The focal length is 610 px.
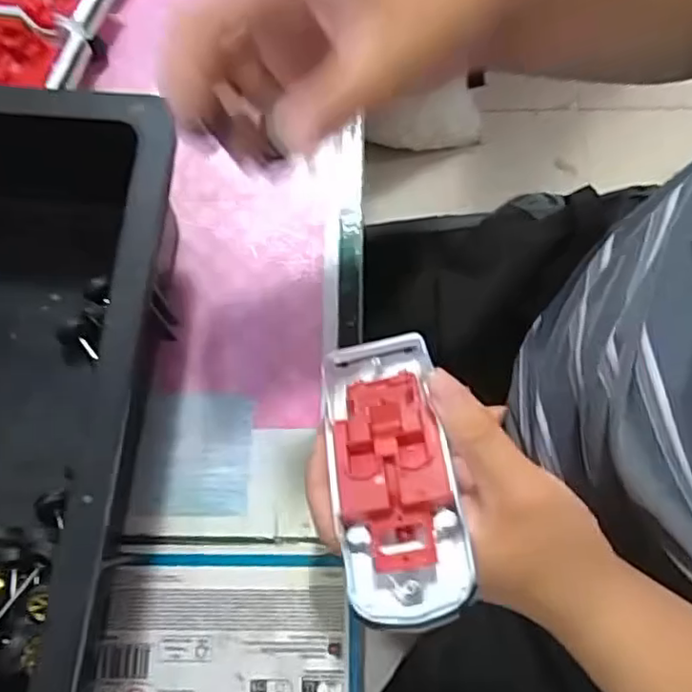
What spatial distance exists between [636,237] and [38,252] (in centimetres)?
37.1

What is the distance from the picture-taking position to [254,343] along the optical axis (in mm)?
374

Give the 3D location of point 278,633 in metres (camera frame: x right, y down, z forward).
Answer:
(-0.036, 0.154, 0.329)

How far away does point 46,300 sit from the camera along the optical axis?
0.375 metres

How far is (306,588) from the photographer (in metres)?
0.335

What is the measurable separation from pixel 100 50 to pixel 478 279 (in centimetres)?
32.4

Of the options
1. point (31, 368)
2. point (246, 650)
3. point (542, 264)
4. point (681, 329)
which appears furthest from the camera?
point (542, 264)

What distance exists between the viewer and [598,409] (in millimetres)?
343

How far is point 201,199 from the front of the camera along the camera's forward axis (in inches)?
15.49

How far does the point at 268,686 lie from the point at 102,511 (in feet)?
0.433

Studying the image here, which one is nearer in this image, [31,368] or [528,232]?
[31,368]

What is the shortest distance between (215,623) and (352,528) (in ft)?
0.397

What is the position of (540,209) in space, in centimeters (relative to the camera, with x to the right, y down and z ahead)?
(16.9, -11.9, 53.4)

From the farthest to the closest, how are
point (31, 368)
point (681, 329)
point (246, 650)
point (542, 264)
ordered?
point (542, 264), point (31, 368), point (246, 650), point (681, 329)

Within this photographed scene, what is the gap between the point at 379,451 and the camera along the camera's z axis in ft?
0.886

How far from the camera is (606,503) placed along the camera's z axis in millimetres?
340

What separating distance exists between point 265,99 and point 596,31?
0.536 ft

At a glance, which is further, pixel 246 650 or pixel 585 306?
pixel 585 306

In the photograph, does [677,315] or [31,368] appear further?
[31,368]

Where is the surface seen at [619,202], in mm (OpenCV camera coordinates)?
(217, -114, 489)

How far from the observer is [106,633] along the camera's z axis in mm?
328

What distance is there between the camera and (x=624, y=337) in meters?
0.320

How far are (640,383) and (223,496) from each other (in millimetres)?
231
